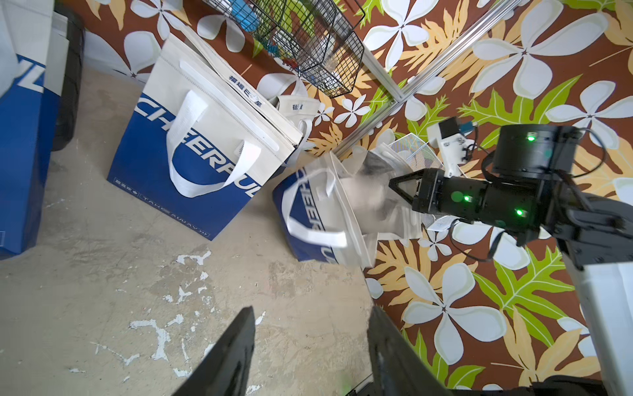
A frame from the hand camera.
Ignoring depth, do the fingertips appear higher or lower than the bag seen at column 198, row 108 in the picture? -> lower
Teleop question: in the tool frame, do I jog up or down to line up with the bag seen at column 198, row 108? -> up
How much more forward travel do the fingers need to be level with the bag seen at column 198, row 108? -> 9.4 in
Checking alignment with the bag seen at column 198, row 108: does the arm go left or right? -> left
